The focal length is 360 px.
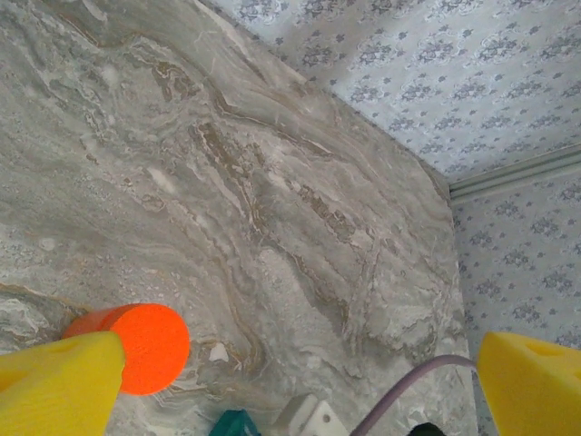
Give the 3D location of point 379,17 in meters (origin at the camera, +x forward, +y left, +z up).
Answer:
(0.471, -0.112, 0.268)

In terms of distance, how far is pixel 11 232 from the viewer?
10.25 inches

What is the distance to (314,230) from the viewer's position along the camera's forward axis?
0.490m

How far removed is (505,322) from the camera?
0.748 meters

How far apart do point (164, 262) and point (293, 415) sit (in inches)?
6.91

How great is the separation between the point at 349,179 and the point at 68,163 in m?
0.395

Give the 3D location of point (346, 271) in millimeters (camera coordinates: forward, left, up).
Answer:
(515, -74, -76)

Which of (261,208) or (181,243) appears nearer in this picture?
(181,243)

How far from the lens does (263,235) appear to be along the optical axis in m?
0.425

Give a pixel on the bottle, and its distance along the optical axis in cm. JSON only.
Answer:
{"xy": [138, 348], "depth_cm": 20.0}

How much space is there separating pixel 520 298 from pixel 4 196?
33.79 inches

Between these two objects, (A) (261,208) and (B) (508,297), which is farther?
(B) (508,297)

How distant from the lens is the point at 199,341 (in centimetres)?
33.9

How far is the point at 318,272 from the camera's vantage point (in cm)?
47.4

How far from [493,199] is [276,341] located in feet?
2.245

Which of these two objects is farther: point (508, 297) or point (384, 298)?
point (508, 297)

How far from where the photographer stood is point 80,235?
0.955 ft

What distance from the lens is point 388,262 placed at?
0.597m
